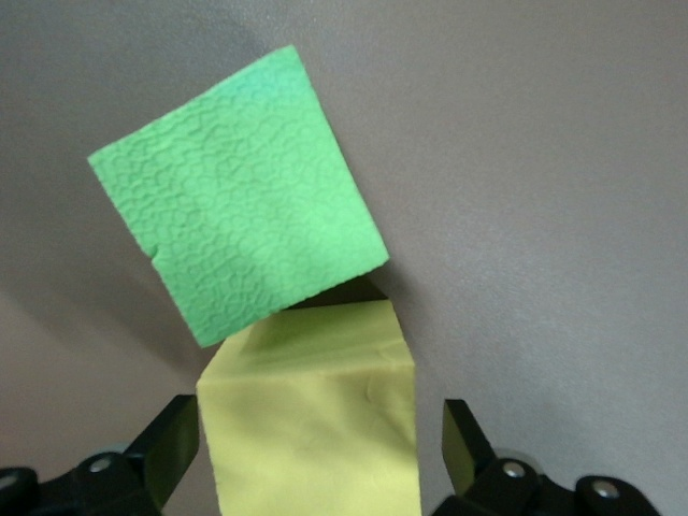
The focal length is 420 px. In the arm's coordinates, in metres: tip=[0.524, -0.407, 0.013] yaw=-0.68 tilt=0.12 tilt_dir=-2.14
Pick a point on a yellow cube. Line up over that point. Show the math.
Yellow cube: pixel (312, 430)
Where the gripper would land: (321, 420)
Offset right in the picture ≈ 0.001 m
Offset up in the picture ≈ 0.023 m (measured in the arm's xy plane; from this camera angle, the point appears below the landing spot)
Picture right, in the arm's axes = (cos(yaw), sin(yaw)) = (cos(-0.68), sin(-0.68)) = (0.778, -0.629)
Picture up, in the arm's axes = (-sin(yaw), cos(yaw)) = (0.629, 0.778)
Move = offset right × picture right + offset up × picture up = 0.001 × (0.778, -0.629) + 0.023 × (0.629, 0.778) = (0.015, 0.017) m
New position = tip + move = (0.524, -0.407) + (0.015, 0.017) = (0.539, -0.390) m
Distance to move = √(0.015² + 0.017²) = 0.023 m
Lined up to begin with (within 0.02 m)? 0.023 ≥ 0.02, so no
